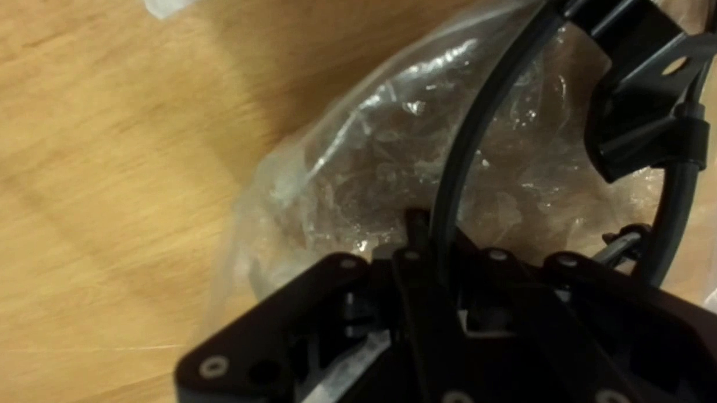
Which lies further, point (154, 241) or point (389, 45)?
point (154, 241)

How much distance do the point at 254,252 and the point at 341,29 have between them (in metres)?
0.098

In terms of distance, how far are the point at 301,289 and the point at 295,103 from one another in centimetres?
6.2

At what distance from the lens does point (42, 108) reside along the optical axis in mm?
133

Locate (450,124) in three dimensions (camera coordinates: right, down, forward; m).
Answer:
(0.031, -0.026, 0.145)

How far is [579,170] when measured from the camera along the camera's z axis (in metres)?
0.161

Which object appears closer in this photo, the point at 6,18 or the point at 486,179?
the point at 6,18

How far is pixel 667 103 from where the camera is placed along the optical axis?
129 mm

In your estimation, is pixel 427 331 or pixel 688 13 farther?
pixel 688 13

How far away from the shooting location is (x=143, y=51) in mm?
125

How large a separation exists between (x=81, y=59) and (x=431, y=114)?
0.108m

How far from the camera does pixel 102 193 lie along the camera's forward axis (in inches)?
6.07

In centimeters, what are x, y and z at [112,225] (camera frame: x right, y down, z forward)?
(-9.5, 0.9, 16.3)

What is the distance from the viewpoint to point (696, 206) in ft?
0.592

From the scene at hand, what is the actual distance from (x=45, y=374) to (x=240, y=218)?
15.4 centimetres

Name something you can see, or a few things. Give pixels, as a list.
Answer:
- thick black cable (472, 127)
- bag film (354, 159)

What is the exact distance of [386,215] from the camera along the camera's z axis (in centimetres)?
16.5

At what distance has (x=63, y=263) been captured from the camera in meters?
0.174
